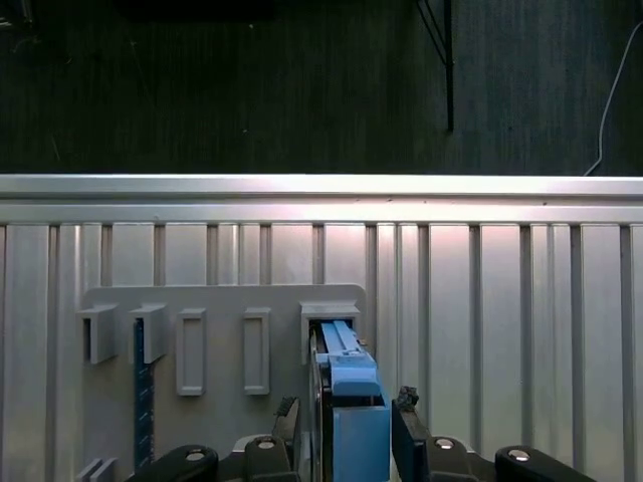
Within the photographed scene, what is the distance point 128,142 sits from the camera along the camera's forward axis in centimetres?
110.7

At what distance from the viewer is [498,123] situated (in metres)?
1.156

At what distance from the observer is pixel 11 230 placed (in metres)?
0.292

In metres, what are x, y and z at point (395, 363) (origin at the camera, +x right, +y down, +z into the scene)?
(0.055, 0.088, 0.297)

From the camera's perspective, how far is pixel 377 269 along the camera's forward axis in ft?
0.985

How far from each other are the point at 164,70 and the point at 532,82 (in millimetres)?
1074

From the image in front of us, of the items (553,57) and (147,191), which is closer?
(147,191)

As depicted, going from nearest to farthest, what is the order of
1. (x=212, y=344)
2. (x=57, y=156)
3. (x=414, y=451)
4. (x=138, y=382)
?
(x=414, y=451), (x=138, y=382), (x=212, y=344), (x=57, y=156)

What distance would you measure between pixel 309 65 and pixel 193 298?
39.98 inches

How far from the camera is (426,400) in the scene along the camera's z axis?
29.8 centimetres

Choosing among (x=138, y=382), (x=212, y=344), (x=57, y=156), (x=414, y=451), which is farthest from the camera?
(x=57, y=156)

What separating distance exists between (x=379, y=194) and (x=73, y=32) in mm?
1236

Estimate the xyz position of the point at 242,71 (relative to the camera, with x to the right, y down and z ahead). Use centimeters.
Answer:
(-22.5, -49.5, 112.6)

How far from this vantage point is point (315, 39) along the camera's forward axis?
3.740ft

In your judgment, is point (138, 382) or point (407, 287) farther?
point (407, 287)

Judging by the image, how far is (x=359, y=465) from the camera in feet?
0.457

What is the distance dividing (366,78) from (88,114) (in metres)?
0.793

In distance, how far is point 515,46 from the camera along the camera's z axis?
3.835 feet

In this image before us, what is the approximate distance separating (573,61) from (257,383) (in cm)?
136.1

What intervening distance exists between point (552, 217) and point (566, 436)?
167 millimetres

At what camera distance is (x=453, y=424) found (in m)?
0.297

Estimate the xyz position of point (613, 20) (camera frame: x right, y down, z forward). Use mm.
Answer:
(876, -676, 1183)

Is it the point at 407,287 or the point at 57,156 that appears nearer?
the point at 407,287
